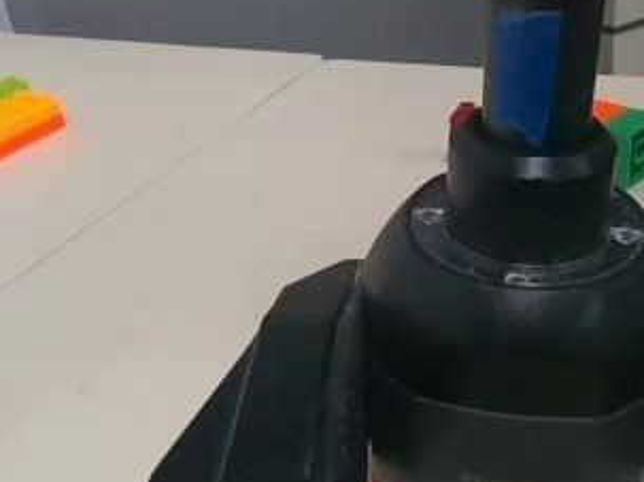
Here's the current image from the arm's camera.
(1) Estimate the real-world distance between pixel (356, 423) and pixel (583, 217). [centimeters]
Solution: 2.8cm
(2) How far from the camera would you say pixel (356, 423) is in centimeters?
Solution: 7.8cm
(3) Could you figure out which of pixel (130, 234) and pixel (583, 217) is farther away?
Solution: pixel (130, 234)
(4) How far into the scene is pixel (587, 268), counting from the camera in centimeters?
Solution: 7.5cm
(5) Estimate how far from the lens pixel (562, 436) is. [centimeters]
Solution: 7.5cm
